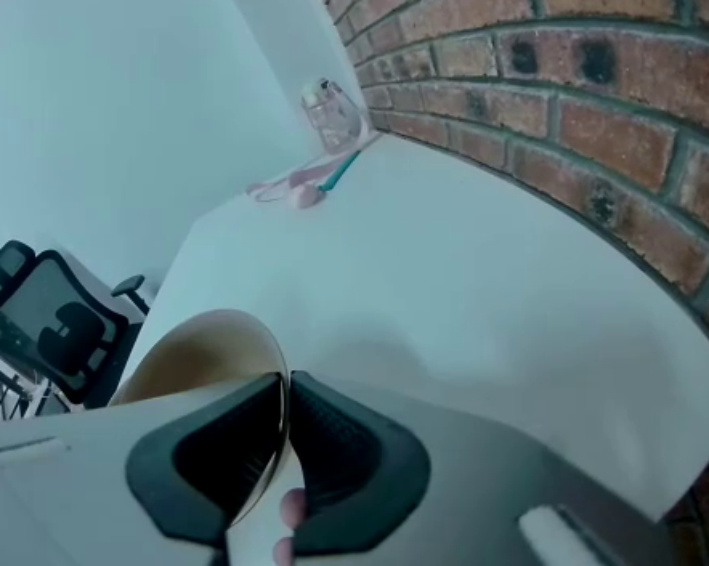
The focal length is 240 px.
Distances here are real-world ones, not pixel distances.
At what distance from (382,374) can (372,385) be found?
11 mm

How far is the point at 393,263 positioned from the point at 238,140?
0.696 m

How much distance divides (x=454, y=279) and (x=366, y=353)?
0.102 meters

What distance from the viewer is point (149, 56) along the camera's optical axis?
361 millimetres

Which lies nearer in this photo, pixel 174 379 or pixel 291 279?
pixel 174 379

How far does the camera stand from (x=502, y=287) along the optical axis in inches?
7.87

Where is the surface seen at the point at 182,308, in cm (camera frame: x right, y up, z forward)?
(-26.5, -4.7, 31.5)

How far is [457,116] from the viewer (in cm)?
30.2

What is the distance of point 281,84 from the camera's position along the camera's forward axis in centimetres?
48.1

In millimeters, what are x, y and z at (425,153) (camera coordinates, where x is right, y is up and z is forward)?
(138, 227, 406)

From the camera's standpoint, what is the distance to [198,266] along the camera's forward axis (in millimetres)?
391

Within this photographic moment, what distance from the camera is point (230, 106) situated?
1.819 ft

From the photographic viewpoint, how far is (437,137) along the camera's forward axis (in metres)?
0.383

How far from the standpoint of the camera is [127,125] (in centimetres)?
45.7

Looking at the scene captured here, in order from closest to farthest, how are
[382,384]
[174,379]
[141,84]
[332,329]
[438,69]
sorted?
[174,379] → [382,384] → [332,329] → [438,69] → [141,84]

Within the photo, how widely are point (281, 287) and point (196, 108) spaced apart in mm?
706

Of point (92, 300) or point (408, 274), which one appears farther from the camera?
point (92, 300)

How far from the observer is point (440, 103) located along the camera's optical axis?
319 millimetres

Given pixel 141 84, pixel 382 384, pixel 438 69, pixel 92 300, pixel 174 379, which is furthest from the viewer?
pixel 92 300

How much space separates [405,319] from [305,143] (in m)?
0.674

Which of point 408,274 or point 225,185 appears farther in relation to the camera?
point 225,185

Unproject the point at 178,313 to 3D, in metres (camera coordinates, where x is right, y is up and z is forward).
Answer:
(-0.265, -0.054, 0.308)

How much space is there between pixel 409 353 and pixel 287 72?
2.225ft
